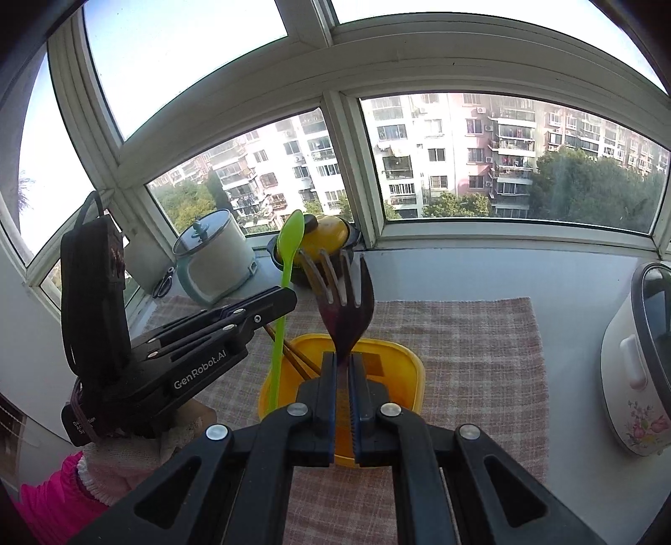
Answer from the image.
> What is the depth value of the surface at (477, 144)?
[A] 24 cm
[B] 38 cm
[B] 38 cm
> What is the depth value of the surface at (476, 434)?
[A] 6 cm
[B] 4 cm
[A] 6 cm
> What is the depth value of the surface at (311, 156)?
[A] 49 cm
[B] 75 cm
[A] 49 cm
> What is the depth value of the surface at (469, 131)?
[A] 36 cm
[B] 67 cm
[A] 36 cm
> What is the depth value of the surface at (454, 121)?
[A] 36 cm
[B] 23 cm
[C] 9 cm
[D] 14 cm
[A] 36 cm
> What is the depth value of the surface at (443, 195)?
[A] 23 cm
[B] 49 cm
[B] 49 cm
